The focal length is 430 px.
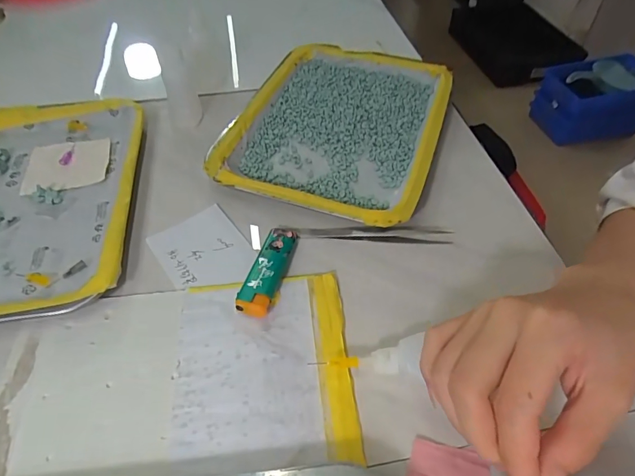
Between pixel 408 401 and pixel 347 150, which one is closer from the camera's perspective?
pixel 408 401

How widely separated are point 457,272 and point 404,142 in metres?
0.152

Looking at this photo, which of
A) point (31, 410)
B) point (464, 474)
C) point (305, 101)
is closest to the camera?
point (464, 474)

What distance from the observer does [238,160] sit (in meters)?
0.399

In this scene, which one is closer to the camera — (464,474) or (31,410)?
(464,474)

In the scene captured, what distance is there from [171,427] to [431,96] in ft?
1.337

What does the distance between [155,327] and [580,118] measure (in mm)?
2043

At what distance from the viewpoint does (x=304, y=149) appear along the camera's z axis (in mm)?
418

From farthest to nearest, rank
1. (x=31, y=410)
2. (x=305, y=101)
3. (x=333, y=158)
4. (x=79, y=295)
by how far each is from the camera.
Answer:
1. (x=305, y=101)
2. (x=333, y=158)
3. (x=79, y=295)
4. (x=31, y=410)

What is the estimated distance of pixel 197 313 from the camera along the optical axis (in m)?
0.299

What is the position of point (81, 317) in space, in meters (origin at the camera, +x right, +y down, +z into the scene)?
(-0.163, 0.055, 0.298)

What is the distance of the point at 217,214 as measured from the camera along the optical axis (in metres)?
0.366

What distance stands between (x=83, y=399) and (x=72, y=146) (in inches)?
10.48

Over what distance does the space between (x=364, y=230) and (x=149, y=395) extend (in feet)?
0.623

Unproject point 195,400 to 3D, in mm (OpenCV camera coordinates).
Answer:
(-73, 97, 259)

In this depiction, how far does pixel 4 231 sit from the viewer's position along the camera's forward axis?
355 mm

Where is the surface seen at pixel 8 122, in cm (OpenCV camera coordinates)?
(-31.2, -11.7, 43.6)

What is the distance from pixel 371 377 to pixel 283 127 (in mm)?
266

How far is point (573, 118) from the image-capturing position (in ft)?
6.039

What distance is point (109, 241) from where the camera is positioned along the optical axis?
0.321m

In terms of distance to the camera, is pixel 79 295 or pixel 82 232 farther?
pixel 82 232

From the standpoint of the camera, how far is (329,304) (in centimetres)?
30.1

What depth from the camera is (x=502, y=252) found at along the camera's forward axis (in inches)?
13.33
